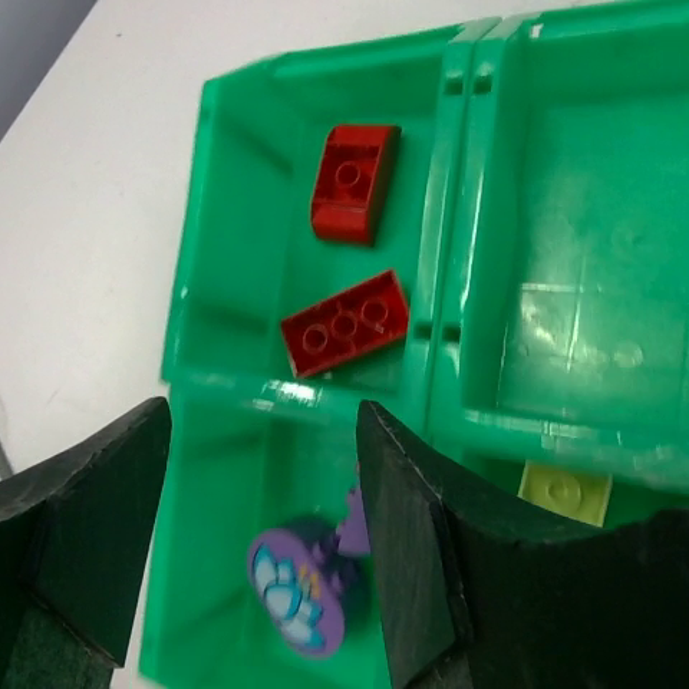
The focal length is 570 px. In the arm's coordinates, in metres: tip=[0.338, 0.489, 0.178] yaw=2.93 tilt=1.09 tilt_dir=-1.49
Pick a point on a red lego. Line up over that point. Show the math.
Red lego: pixel (361, 319)
Spot straight below the gripper: (417, 415)
Offset right in the picture ≈ -0.018 m
Offset up in the picture ≈ 0.045 m
Picture right, in the arm's axes = (cos(yaw), sin(yaw)) = (cos(2.93), sin(2.93)) = (-0.978, 0.210)
Picture up, in the arm's axes = (-sin(yaw), cos(yaw)) = (-0.210, -0.978)
Move = offset right × picture right + offset up × picture up = -0.018 × (-0.978, 0.210) + 0.045 × (-0.210, -0.978) = (0.008, -0.048) m
New position = tip + move = (0.338, 0.489) + (0.008, -0.048) = (0.346, 0.441) m
Length of the move = √(0.008² + (-0.048)²) = 0.049 m
Lined up before moving (within 0.02 m)? 0.049 ≥ 0.02, so no
